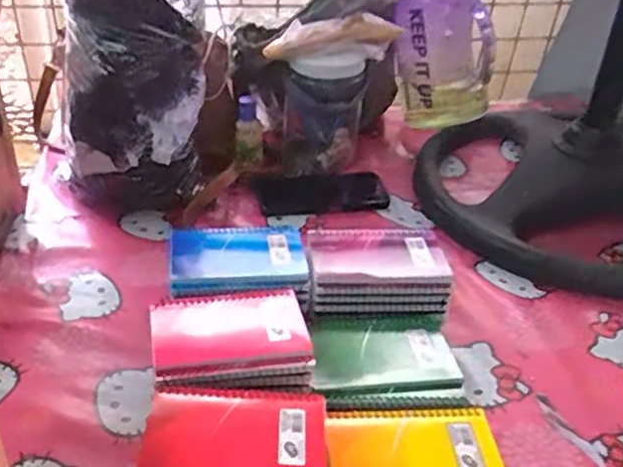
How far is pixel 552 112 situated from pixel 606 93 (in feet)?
0.540

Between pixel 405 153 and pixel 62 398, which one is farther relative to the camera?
pixel 405 153

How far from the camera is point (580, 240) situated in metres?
0.855

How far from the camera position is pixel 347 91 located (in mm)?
888

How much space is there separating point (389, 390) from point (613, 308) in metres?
0.294

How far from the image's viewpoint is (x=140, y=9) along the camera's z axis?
688 mm

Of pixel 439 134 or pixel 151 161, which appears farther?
pixel 439 134

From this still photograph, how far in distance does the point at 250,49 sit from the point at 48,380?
0.498m

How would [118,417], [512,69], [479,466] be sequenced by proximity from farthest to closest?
[512,69]
[118,417]
[479,466]

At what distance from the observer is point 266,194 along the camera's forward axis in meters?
0.897

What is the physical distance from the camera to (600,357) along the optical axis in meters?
0.671

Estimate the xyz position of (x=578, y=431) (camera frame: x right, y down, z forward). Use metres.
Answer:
(0.228, 0.170, 0.590)

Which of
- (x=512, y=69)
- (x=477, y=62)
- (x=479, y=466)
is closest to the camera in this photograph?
(x=479, y=466)

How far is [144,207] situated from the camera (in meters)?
0.797

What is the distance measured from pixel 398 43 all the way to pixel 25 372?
682 millimetres

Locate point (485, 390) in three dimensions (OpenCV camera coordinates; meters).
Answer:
(0.157, 0.144, 0.622)

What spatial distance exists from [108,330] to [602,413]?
18.26 inches

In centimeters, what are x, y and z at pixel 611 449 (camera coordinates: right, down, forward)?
(24.8, 18.0, 57.4)

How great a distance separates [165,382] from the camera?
1.692ft

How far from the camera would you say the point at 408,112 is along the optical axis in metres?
1.020

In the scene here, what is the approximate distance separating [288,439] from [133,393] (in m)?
0.178

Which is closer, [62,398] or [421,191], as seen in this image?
[62,398]

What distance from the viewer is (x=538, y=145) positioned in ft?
3.031
